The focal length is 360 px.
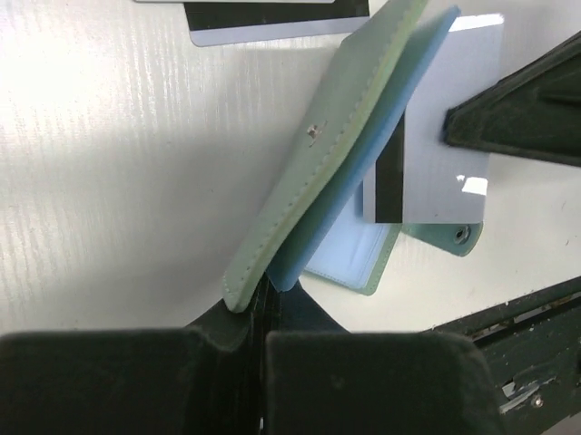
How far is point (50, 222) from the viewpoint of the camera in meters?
0.12

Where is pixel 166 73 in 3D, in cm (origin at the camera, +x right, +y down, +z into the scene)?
(-4.6, -5.4, 13.0)

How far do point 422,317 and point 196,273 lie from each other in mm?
150

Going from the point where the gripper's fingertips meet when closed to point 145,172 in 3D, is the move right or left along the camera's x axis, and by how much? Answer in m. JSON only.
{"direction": "left", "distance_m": 0.049}

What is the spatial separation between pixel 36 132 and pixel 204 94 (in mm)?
58

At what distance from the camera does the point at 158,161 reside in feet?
0.44

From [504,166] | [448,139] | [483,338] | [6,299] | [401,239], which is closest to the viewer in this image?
[6,299]

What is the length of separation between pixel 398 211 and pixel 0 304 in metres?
0.16

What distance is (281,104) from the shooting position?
0.500 feet

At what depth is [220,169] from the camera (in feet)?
0.48

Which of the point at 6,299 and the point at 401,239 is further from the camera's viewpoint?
the point at 401,239

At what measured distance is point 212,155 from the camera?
0.14 metres

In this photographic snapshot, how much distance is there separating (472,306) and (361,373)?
0.827 feet

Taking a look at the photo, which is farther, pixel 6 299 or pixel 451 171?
pixel 451 171

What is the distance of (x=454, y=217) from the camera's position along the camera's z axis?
159 mm

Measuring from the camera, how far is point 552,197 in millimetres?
265

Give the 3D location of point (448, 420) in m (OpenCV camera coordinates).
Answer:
(0.013, 0.016, 0.029)

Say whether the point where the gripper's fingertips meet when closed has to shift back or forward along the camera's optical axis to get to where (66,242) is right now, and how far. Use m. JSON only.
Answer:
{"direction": "back", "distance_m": 0.023}

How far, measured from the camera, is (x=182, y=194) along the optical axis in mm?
141

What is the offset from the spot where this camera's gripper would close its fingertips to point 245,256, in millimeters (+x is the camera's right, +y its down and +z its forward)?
(-6, -10, -55)

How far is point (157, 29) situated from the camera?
12.5 cm

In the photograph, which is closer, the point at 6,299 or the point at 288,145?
the point at 6,299

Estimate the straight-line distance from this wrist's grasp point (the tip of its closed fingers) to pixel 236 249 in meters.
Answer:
0.02

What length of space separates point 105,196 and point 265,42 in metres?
0.09

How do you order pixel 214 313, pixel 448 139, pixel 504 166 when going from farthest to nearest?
pixel 504 166, pixel 448 139, pixel 214 313

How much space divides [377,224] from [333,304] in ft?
0.17

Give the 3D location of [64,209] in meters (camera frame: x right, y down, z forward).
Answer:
(-0.081, -0.004, 0.124)
